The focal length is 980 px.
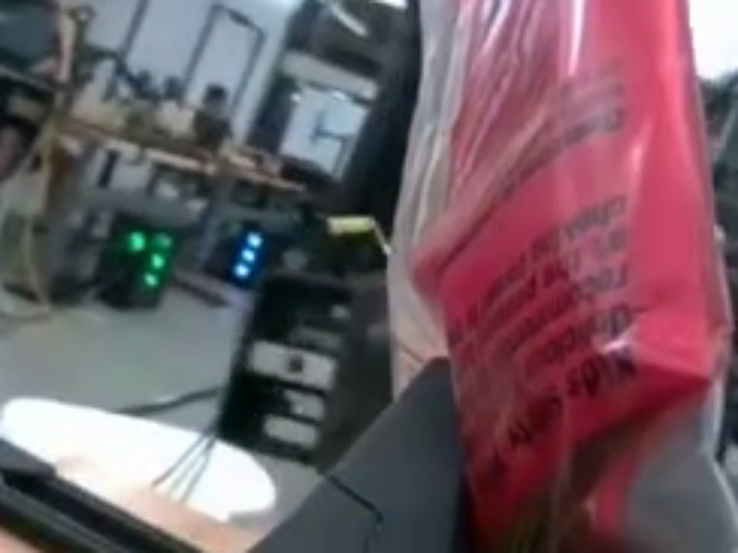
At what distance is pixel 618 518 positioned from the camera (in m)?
0.07

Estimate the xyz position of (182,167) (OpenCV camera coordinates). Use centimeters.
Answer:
(-91.2, -54.1, 486.6)

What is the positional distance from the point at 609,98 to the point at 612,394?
0.02m

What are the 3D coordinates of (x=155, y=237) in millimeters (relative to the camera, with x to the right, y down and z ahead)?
(-1048, -198, 4894)

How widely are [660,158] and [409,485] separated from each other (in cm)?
3.2

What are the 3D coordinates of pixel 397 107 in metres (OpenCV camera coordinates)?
(0.032, -0.186, 1.068)

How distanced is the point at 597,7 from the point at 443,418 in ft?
0.12

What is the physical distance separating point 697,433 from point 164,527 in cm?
74.2

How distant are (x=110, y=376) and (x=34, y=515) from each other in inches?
133.31

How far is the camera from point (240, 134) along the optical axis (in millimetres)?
4979

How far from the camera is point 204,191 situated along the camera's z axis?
16.276ft

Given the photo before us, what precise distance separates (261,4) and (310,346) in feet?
16.05

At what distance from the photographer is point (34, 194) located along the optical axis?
4486 millimetres

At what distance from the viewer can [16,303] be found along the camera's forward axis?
436.4 cm

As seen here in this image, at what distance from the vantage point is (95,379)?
391.0 cm

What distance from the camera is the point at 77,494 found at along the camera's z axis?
750 mm

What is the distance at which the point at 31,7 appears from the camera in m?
4.42

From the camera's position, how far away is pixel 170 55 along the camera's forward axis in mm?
4956
